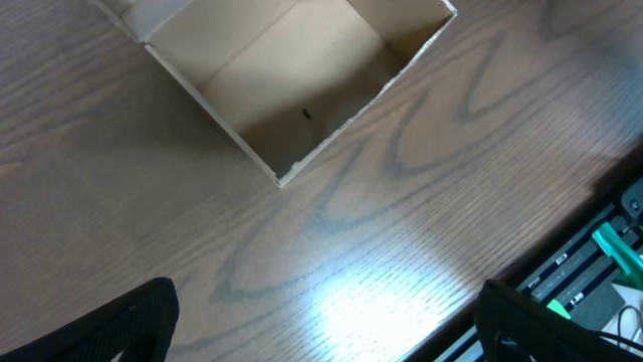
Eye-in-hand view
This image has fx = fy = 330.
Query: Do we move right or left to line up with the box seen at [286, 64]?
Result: Left, as far as I can tell.
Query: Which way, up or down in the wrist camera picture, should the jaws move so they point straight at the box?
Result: The answer is up.
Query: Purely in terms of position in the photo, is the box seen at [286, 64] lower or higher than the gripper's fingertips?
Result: The box seen at [286, 64] is higher in the photo.
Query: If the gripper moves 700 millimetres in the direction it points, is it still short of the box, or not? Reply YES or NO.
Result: NO.
